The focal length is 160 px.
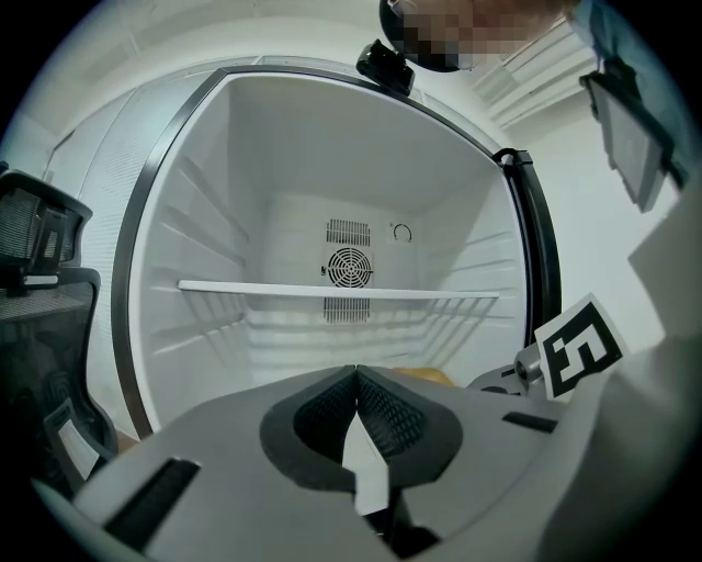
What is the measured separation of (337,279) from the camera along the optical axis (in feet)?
1.016

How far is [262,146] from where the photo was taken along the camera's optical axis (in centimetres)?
17.1

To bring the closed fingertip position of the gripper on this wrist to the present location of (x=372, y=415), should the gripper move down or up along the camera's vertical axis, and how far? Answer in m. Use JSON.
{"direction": "down", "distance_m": 0.023}

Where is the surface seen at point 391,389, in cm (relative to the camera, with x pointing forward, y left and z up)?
(7.2, -1.9, -5.2)

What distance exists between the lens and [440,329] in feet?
1.025

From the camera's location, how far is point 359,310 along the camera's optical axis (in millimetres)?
321

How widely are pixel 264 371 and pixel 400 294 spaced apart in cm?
27.2

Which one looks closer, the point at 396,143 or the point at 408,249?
the point at 396,143

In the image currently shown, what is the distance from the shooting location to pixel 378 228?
344mm

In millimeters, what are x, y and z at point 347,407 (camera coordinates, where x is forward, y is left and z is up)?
(88, 3, -77)

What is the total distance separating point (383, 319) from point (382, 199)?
248 mm

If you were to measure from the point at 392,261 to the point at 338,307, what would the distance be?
0.491 ft

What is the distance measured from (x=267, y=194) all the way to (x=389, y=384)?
13.48 inches

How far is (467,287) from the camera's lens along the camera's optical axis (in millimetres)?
259

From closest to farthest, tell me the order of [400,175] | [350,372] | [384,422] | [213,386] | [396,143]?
[384,422]
[350,372]
[213,386]
[396,143]
[400,175]

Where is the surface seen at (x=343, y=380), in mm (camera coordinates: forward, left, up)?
(87, 4, -57)

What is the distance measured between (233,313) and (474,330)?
377 millimetres

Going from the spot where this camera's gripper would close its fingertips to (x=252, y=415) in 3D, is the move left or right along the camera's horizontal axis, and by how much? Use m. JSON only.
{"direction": "left", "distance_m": 0.044}

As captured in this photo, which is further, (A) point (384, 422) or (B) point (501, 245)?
(B) point (501, 245)

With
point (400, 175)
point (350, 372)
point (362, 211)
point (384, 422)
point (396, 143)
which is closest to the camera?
point (384, 422)

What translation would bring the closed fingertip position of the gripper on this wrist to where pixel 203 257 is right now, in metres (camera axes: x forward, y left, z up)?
(0.014, 0.146, 0.076)

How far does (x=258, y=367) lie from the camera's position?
0.253m

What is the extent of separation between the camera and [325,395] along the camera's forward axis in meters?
0.069

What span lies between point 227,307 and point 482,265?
0.379 m

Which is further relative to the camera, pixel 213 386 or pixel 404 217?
pixel 404 217

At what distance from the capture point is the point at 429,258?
13.68 inches

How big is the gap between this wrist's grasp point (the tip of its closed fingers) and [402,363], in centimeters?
28.3
